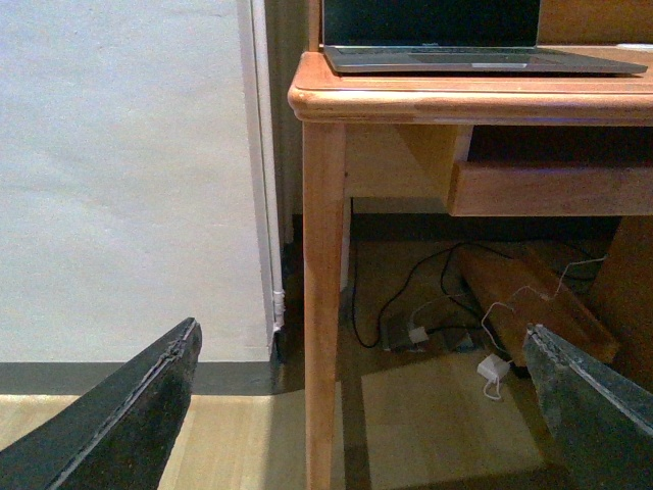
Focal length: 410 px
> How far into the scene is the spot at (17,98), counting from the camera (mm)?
It's 599mm away.
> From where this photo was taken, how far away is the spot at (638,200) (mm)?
Close to 351mm.
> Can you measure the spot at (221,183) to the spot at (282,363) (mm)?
My estimate is 525mm.
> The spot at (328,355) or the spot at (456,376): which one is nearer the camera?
The spot at (328,355) is nearer the lens.
